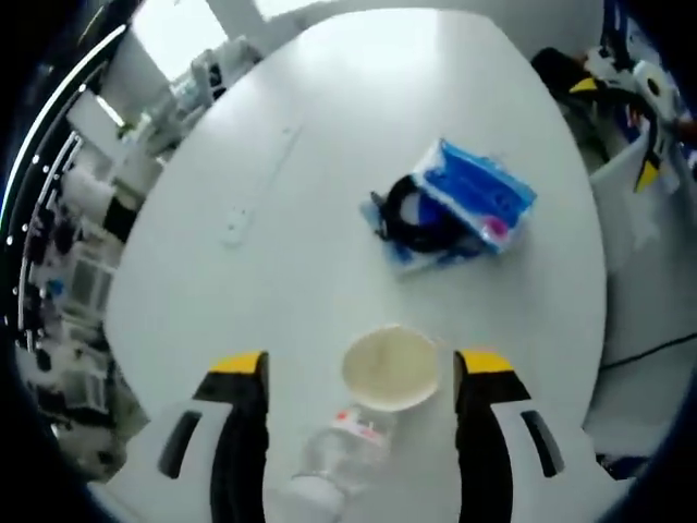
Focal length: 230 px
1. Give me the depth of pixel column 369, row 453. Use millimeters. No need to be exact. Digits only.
105
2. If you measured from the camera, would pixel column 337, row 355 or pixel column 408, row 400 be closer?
pixel column 408, row 400
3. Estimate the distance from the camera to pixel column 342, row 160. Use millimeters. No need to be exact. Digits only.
349
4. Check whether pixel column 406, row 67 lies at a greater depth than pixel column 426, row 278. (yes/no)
yes
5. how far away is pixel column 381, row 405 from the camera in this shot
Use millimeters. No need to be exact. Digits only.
145
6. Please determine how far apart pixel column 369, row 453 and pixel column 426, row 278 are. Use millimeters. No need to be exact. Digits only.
192
